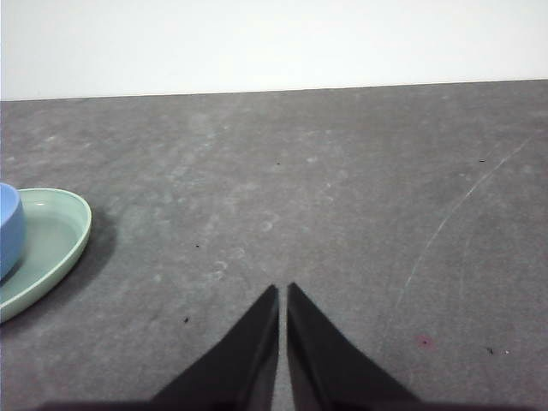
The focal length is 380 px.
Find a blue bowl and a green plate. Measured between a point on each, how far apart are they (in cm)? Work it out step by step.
Blue bowl: pixel (7, 232), depth ≈ 28.9 cm
Green plate: pixel (51, 248), depth ≈ 34.5 cm
Gap in the image plane ≈ 1.8 cm
Depth gap = 34.5 − 28.9 = 5.6 cm
Distance = √(gap in the image plane² + depth gap²) = √(1.8² + 5.6²) = 5.9 cm
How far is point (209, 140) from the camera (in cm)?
54.0
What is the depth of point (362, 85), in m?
0.683
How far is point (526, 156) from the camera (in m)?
0.429
